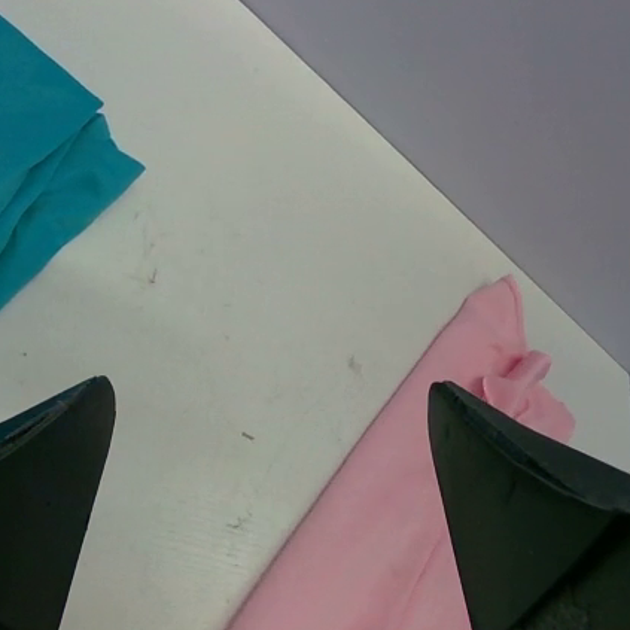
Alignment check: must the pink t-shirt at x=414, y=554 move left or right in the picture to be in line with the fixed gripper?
left
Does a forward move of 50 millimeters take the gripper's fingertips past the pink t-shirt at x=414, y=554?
no
